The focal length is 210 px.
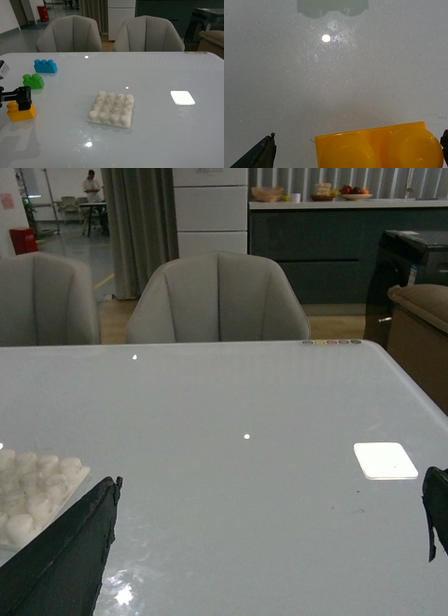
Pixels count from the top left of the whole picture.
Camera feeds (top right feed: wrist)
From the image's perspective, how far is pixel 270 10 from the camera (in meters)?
0.179

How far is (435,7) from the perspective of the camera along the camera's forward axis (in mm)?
184

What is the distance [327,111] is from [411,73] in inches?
2.92

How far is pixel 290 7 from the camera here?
180 millimetres

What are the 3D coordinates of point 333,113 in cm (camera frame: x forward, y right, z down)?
(15.6, -0.2, 2.2)

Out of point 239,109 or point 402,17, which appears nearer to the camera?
point 239,109

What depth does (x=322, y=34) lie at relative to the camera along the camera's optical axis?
0.571ft

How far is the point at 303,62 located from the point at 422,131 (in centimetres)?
10.5

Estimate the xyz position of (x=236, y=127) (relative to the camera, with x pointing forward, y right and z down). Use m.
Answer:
(0.152, -0.075, 0.033)

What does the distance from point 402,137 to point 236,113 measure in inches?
4.84

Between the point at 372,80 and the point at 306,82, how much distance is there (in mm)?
53

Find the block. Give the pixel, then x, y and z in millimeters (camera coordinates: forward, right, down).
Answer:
(378, 158), at (100, 21, 37)

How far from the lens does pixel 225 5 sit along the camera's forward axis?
7.07 inches

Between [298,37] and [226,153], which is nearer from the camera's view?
[226,153]

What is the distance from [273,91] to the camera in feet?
0.524

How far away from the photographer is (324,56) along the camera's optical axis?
16.8 cm

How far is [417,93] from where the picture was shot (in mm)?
162

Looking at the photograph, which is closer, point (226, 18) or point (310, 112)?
point (310, 112)
